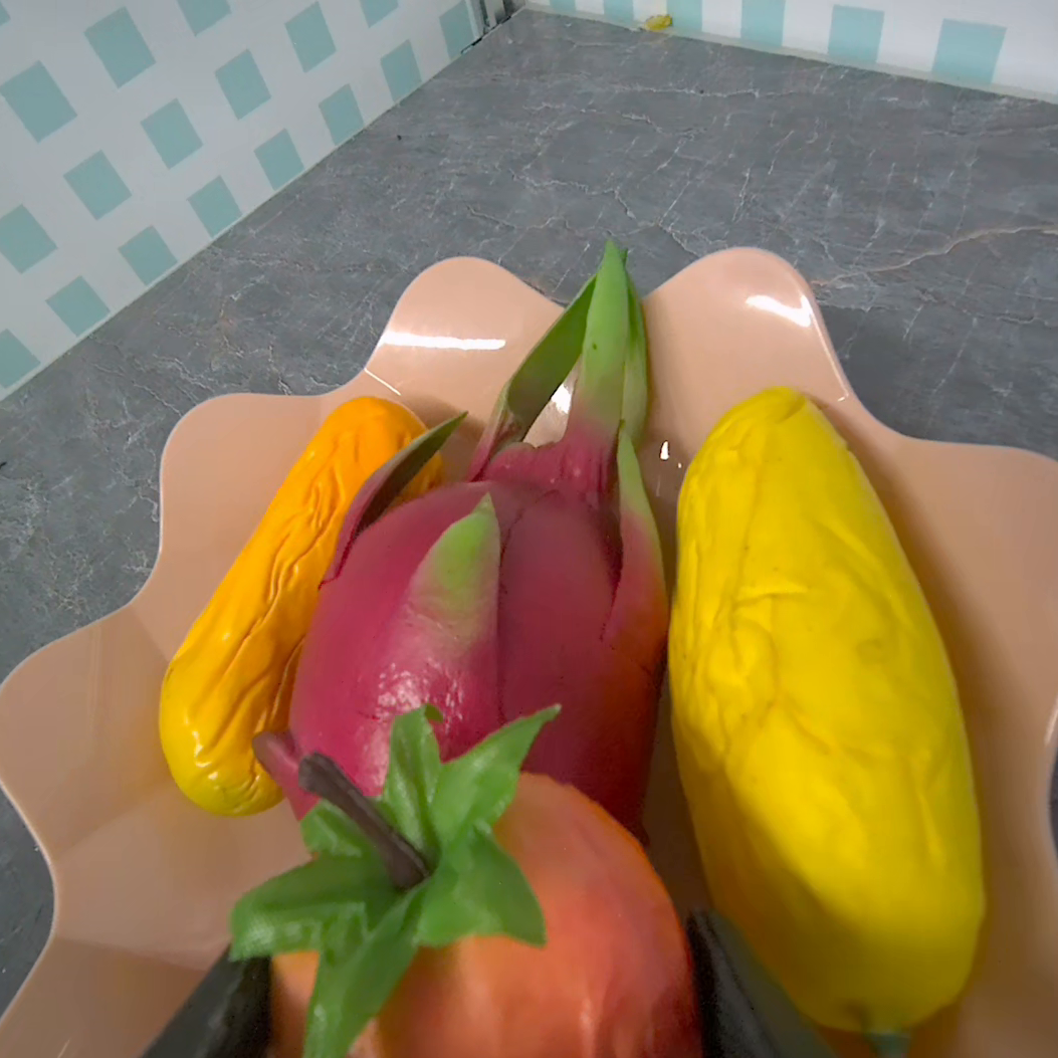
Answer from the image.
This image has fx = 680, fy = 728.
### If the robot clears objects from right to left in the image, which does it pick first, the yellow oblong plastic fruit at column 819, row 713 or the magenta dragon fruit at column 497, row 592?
the yellow oblong plastic fruit

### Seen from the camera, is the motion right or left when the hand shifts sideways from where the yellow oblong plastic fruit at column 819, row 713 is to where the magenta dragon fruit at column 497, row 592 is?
left

